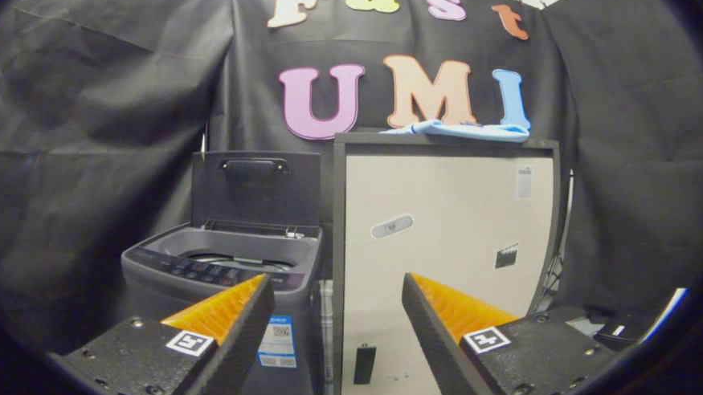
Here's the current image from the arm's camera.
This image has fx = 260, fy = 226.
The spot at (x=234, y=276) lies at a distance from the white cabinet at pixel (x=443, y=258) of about 0.318 meters.
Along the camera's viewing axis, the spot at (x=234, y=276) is 0.375 meters out.
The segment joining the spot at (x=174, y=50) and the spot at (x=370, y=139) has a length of 0.762 meters.
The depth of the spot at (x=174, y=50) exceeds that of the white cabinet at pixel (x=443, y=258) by 0.209 meters.
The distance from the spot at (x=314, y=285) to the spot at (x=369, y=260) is 0.169 meters.
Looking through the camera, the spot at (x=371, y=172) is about 0.327 meters away.
